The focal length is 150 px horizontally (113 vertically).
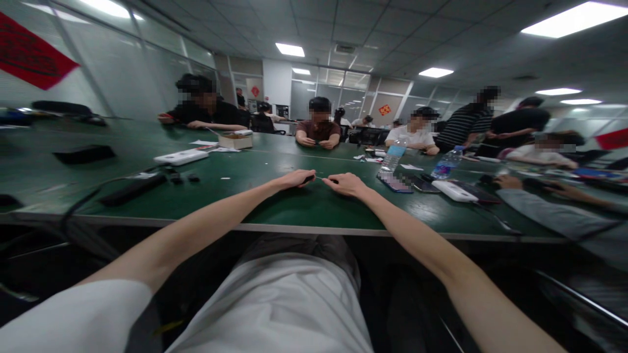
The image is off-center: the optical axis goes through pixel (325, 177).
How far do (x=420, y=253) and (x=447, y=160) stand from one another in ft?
2.103

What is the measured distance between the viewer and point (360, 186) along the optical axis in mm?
404

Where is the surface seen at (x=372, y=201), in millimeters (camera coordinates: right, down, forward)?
(110, 75, 357)

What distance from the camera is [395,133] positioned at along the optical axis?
1.543m

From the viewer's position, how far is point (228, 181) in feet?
1.469

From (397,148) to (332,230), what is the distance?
0.523m

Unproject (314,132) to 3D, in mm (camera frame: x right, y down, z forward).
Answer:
(-105, -548, 1403)

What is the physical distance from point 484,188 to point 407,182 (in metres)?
0.373

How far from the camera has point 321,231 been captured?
298 millimetres

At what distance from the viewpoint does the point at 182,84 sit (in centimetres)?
105.9

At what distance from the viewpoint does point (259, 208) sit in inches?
13.74

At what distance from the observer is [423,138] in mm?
1615

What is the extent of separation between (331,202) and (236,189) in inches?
10.54

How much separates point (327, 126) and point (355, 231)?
4.307ft

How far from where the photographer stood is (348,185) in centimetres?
40.1

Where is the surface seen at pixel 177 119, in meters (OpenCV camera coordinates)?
(-1.060, -0.551, 1.085)

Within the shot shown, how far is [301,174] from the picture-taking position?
0.409m
